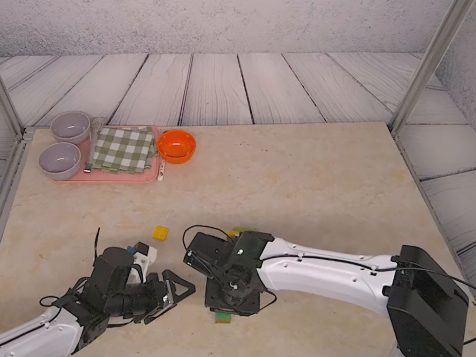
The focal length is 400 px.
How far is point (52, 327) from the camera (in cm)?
57.5
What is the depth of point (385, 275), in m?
0.48
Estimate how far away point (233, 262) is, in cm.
59.8
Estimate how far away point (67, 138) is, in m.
1.16
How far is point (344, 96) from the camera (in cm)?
119.6
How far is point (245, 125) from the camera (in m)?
1.26
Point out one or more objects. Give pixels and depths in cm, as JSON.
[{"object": "green checkered cloth", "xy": [131, 149], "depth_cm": 116.6}, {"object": "orange bowl", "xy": [175, 147], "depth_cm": 113.2}, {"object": "pink tray", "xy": [87, 174], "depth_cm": 111.6}]
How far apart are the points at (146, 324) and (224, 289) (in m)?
0.21
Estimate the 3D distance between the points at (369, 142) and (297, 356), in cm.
68.8
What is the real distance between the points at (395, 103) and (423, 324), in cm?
93.2
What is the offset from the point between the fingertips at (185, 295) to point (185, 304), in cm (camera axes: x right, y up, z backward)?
0.1, -4.1, -6.5
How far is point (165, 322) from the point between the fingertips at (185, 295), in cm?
9.1
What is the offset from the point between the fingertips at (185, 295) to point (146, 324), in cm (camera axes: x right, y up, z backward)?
-7.9, -5.1, 1.9
